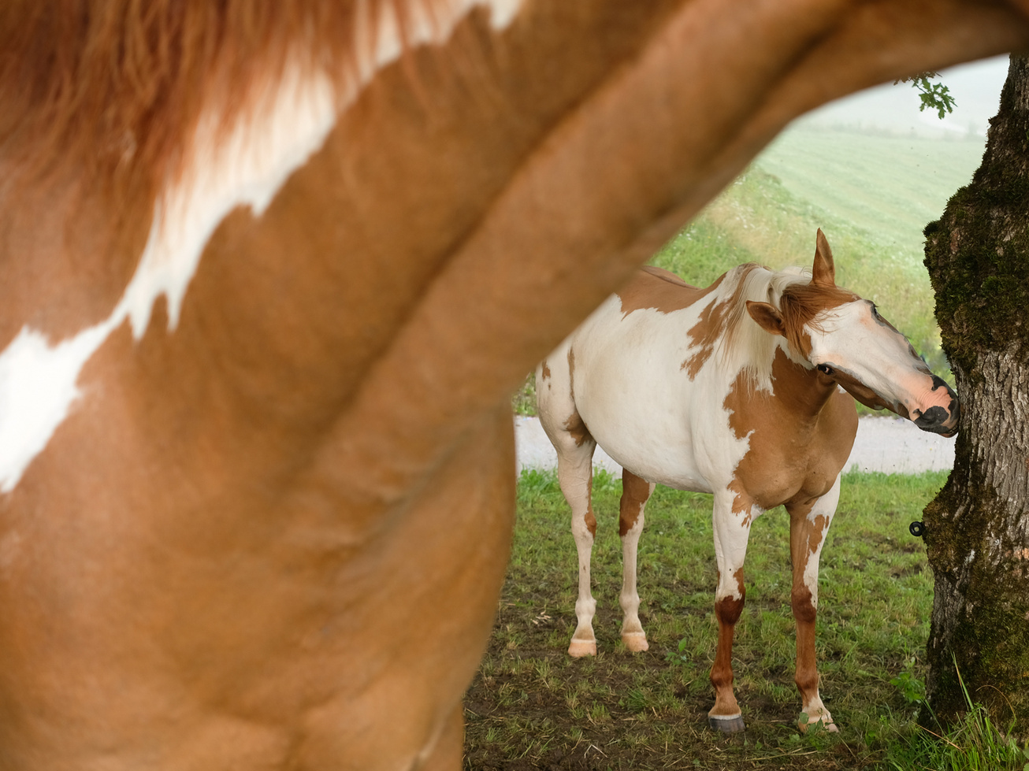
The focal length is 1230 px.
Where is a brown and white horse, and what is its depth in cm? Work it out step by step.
Position in the image: (728, 426)
Edges: (594, 652), (827, 242)
Size in the image = sqrt((827 - 594)^2 + (652 - 242)^2) = 472 px
True size ≈ 165.0 cm
Depth = focal length * true size / size in the image = 1230 * 165.0 / 472 = 430.0 cm
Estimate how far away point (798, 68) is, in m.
1.63
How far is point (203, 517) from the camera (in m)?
1.87
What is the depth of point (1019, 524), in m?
3.52
